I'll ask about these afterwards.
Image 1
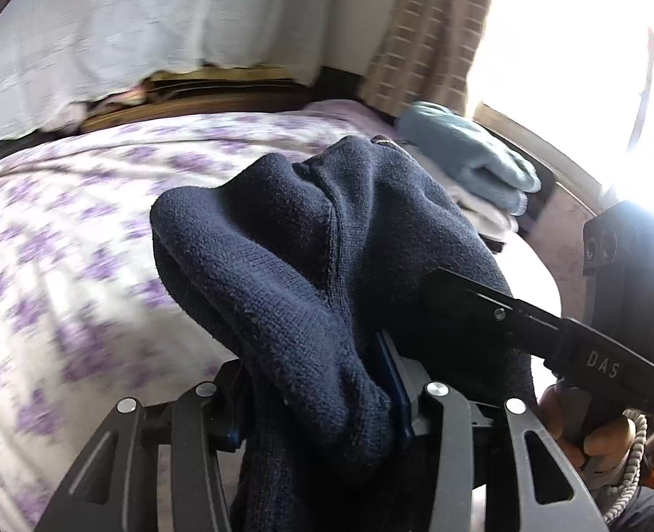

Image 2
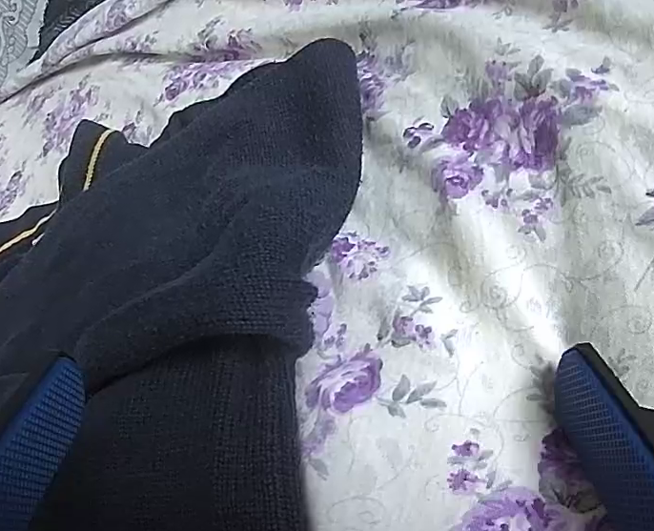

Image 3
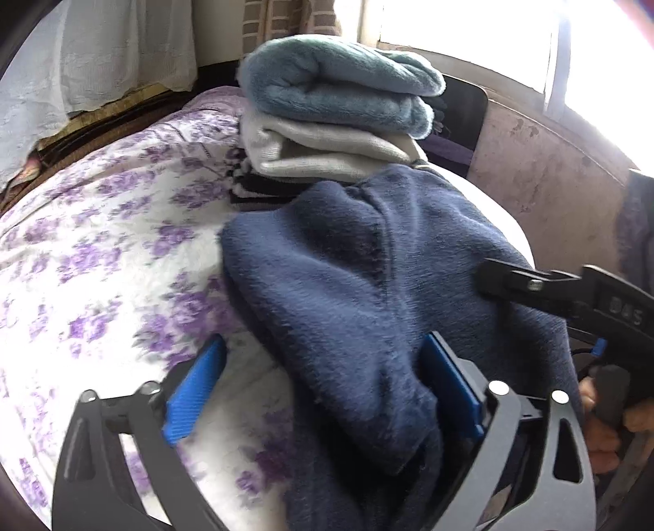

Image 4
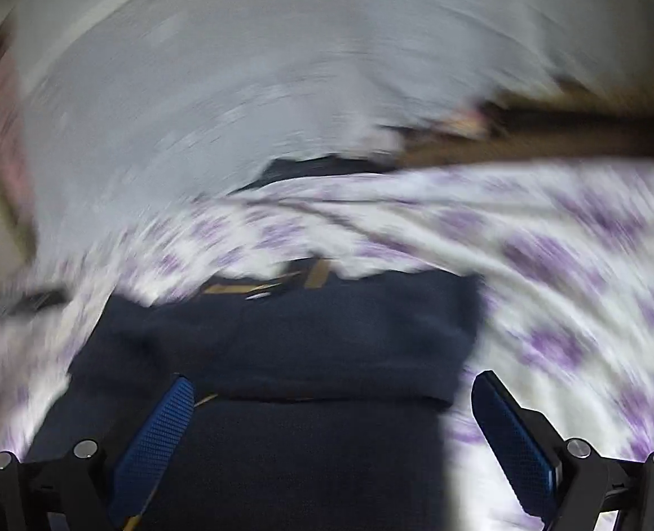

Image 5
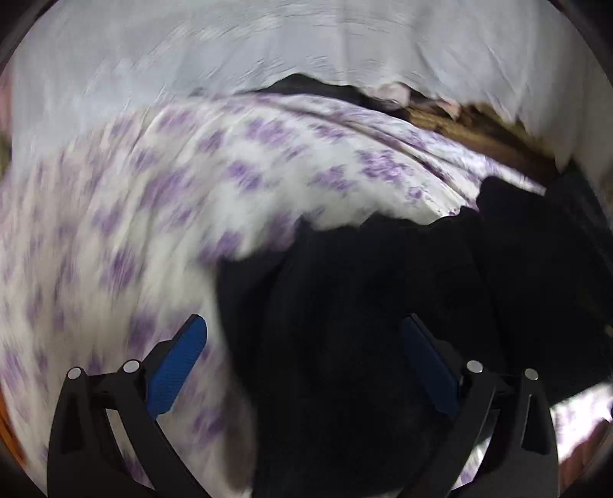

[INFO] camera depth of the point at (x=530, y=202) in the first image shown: 22.8 in.
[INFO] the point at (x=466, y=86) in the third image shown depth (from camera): 14.2 in.
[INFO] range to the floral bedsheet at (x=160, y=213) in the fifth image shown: 7.5 in.
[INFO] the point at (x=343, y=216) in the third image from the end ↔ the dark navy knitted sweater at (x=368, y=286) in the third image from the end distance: 1.6 in.
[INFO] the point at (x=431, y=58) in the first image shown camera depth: 20.2 in.
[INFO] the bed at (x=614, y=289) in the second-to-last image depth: 7.4 in.
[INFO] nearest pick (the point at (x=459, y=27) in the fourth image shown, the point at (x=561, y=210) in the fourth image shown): The point at (x=561, y=210) in the fourth image shown.
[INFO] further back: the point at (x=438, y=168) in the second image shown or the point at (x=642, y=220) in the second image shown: The point at (x=438, y=168) in the second image shown.
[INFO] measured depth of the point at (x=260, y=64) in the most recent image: 14.4 in.
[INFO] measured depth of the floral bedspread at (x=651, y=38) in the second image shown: 5.0 in.
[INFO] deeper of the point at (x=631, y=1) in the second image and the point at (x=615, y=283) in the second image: The point at (x=631, y=1) in the second image.
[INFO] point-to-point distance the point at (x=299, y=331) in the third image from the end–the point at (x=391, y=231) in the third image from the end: 2.8 in.
